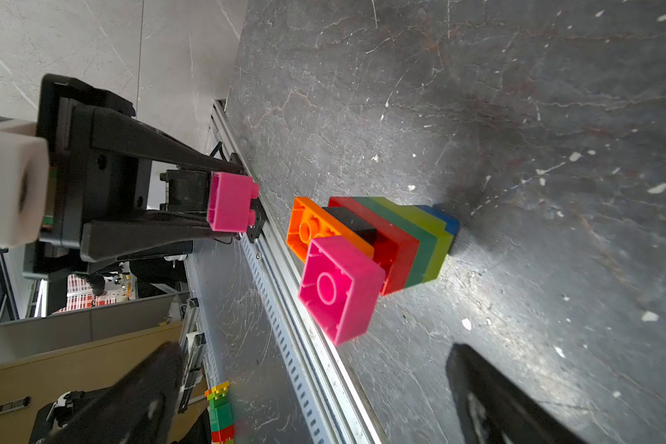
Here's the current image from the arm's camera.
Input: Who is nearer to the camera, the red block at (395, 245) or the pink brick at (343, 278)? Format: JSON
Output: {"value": "pink brick"}
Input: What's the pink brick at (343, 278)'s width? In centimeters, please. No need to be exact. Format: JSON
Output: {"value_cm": 4}
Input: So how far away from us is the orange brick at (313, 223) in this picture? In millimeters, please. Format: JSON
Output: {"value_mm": 167}
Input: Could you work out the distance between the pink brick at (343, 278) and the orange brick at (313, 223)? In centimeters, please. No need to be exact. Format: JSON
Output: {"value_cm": 5}
